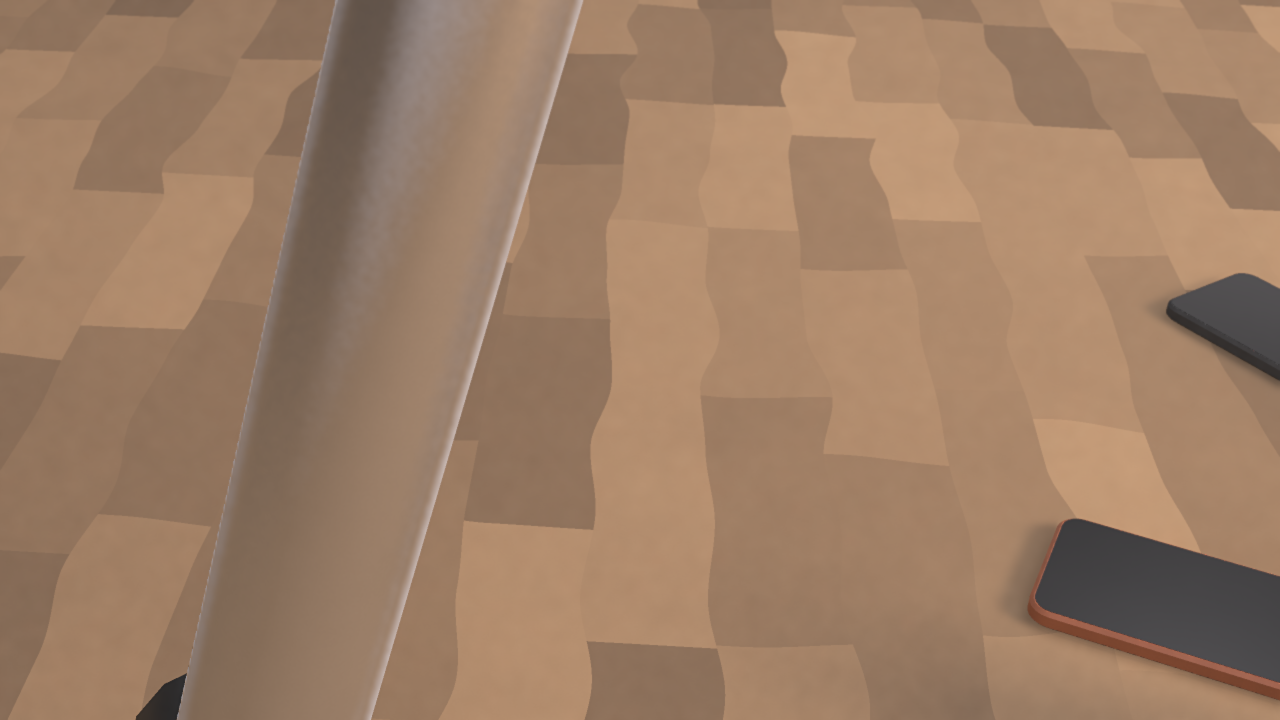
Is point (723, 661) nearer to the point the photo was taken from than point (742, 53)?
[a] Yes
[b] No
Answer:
[a] Yes
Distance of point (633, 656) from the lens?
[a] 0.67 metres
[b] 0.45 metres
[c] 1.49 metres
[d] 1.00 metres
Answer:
[a] 0.67 metres
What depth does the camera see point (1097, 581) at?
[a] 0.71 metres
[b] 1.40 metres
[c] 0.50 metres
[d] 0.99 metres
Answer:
[a] 0.71 metres
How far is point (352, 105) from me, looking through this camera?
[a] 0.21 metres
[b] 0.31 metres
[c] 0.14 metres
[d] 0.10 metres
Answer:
[b] 0.31 metres
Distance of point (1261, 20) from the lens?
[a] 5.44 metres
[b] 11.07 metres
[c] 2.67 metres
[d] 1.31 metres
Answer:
[d] 1.31 metres
